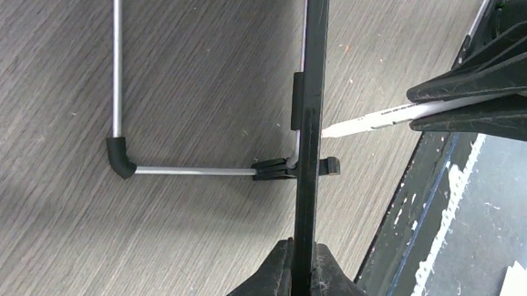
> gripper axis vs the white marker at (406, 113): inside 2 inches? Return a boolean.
False
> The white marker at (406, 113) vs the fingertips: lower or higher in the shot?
Higher
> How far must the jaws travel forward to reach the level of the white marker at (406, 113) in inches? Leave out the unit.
4.2
